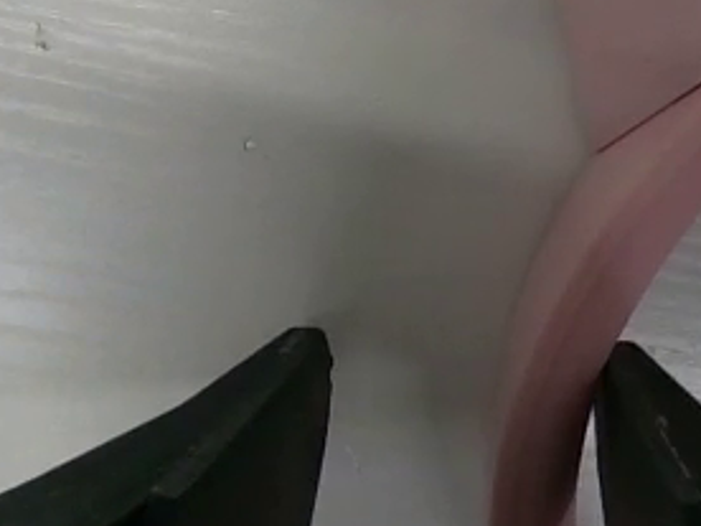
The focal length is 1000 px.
- For this image, determine the depth of the pink headband located at x=557, y=362.
1. 13.2 cm 2. 24.4 cm
- 1
- I want to know how far the spot at x=306, y=341 is from the pink headband located at x=557, y=362.
1. 7.0 cm 2. 13.7 cm 3. 3.6 cm 4. 1.8 cm
- 3
- How far from the camera would you say the spot at x=605, y=141 is?
1. 13.9 cm 2. 7.5 cm 3. 4.1 cm
- 1
- What's the depth to the spot at x=613, y=207?
1. 26.7 cm 2. 12.9 cm 3. 38.4 cm 4. 18.5 cm
- 2
- Q: distance between the spot at x=394, y=207 and the spot at x=186, y=257?
1. 1.9 cm 2. 3.0 cm 3. 1.2 cm
- 2
- which of the spot at x=577, y=273 and the spot at x=341, y=458 does the camera see from farther away
1. the spot at x=577, y=273 2. the spot at x=341, y=458
- 2
- Distance of the spot at x=394, y=207 from the lens?
1. 8.9 cm 2. 14.3 cm
- 2
- Depth to the spot at x=186, y=257, please.
1. 2.2 cm 2. 7.8 cm 3. 4.2 cm 4. 14.6 cm
- 4
